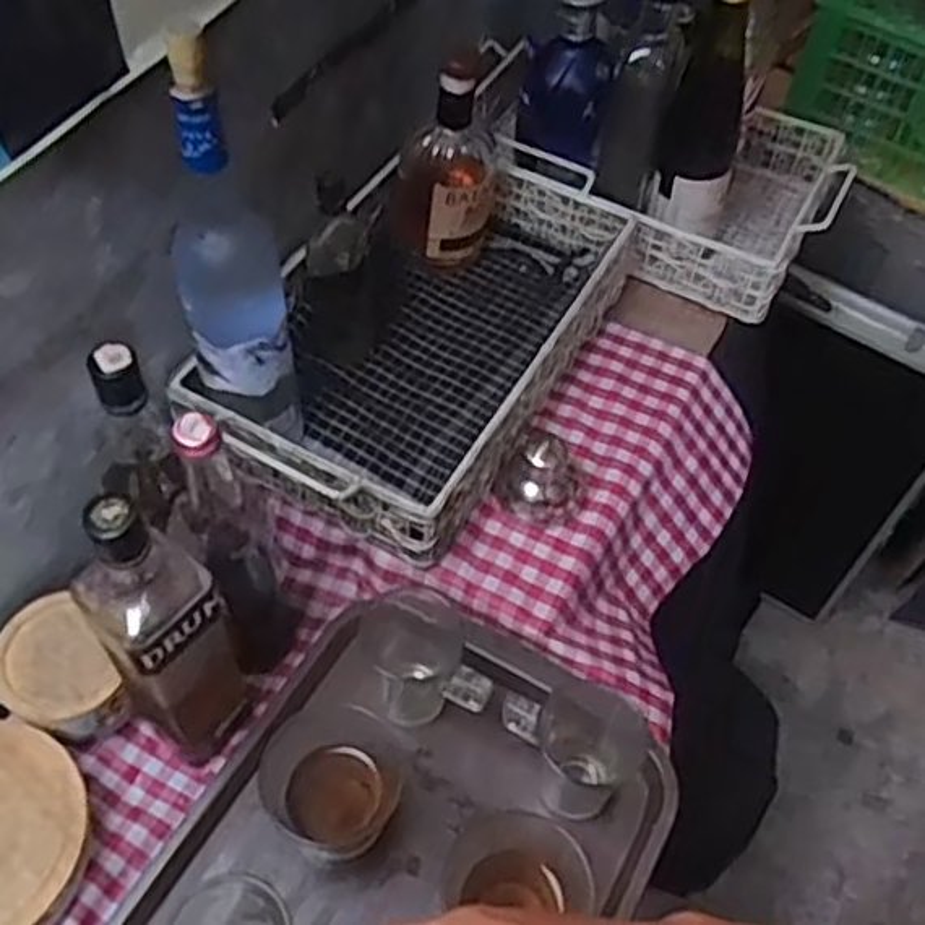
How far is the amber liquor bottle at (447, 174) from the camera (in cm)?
91.3
